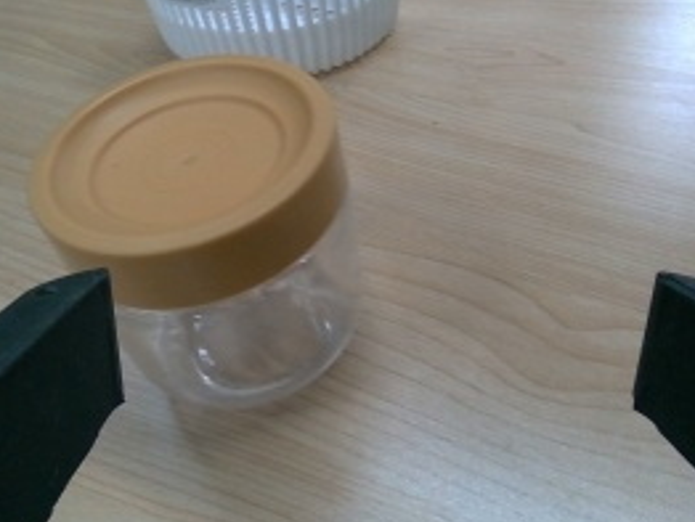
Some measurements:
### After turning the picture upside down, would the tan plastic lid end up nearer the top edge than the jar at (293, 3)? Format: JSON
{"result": "yes"}

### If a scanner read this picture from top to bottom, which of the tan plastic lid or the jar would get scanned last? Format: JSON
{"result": "the tan plastic lid"}

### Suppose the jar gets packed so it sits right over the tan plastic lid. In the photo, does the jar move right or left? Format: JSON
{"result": "left"}

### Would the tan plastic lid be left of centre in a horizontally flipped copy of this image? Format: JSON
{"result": "no"}

